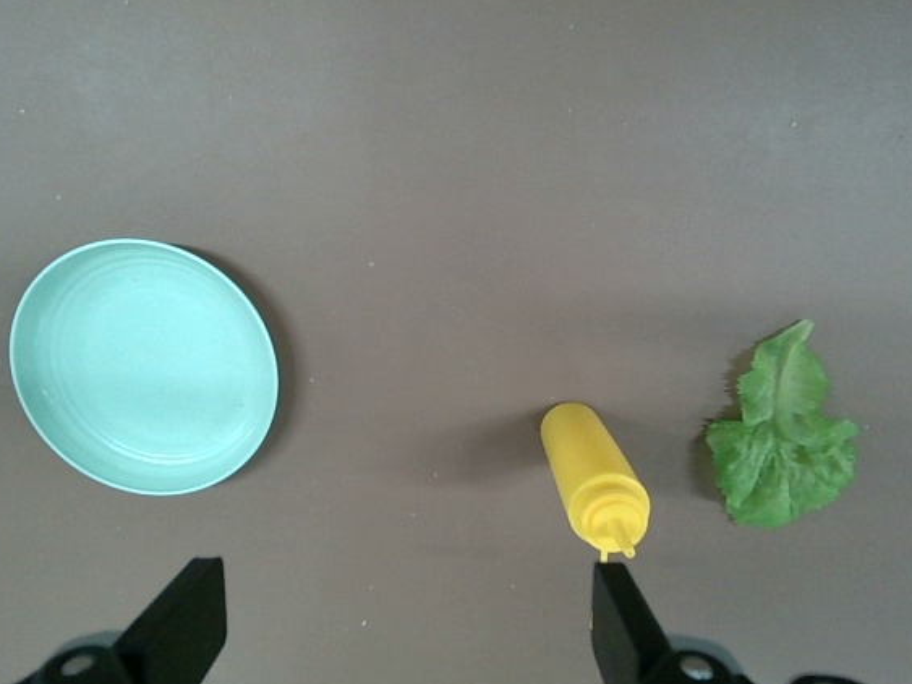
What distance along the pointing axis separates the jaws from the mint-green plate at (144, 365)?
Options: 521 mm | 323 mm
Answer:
323 mm
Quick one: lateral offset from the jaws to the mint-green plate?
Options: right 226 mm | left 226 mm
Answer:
left 226 mm
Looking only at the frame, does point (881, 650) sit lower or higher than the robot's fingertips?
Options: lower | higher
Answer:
lower
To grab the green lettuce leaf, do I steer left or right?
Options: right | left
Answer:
right
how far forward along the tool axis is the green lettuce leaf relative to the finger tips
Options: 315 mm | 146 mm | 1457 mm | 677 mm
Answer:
315 mm
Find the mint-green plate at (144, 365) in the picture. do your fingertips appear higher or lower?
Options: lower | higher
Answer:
lower
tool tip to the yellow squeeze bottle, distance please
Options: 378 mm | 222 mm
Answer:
222 mm
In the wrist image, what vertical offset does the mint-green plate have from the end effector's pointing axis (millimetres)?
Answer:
up 9 mm
